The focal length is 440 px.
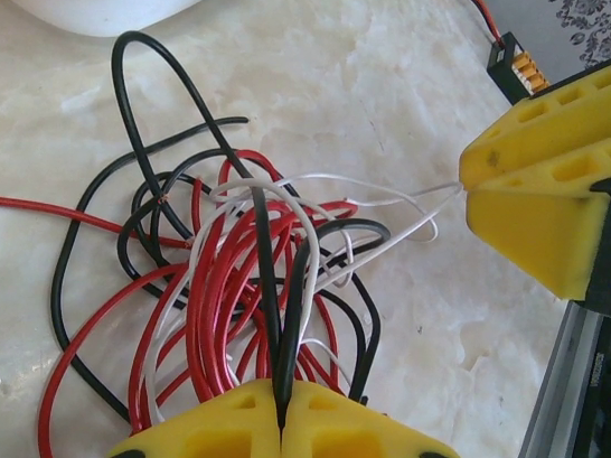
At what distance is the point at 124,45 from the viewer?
0.605 ft

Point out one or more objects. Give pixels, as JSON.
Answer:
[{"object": "white strand", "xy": [395, 195]}]

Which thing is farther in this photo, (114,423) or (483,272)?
(483,272)

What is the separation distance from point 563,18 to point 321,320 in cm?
54.1

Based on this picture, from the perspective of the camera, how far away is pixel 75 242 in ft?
0.514

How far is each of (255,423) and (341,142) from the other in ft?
0.732

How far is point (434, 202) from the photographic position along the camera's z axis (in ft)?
1.054

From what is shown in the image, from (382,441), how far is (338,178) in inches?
8.02

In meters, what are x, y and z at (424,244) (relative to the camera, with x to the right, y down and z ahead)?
(0.078, 0.011, 0.296)

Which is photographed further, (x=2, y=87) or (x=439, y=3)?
(x=439, y=3)

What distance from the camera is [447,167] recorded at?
0.347 m

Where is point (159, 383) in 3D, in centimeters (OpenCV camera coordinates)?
(-5.5, 5.8, 15.9)

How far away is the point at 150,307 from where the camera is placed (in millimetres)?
167

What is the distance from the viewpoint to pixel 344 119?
284mm

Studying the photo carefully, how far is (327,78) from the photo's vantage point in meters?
0.286

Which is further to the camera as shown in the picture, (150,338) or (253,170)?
(253,170)

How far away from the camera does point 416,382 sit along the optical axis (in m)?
0.249

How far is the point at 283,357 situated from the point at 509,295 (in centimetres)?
30.8
